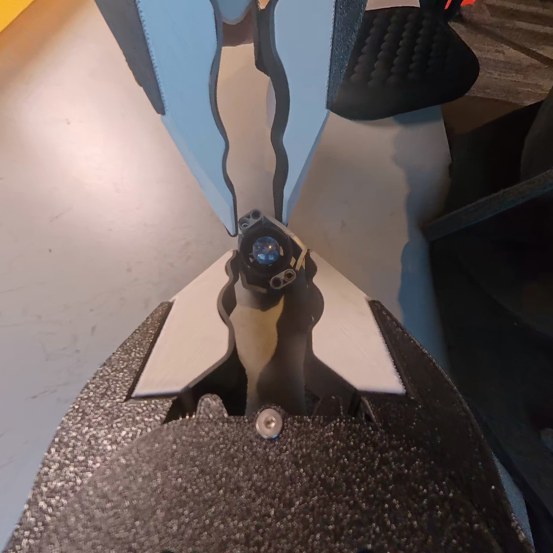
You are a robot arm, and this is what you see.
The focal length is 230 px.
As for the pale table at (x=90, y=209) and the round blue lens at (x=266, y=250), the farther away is the pale table.
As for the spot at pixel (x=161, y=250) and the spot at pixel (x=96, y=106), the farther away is the spot at pixel (x=96, y=106).
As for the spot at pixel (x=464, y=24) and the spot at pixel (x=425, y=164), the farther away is the spot at pixel (x=464, y=24).
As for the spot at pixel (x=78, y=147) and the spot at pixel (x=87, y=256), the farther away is the spot at pixel (x=78, y=147).
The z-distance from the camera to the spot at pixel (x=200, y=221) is 173 millimeters.
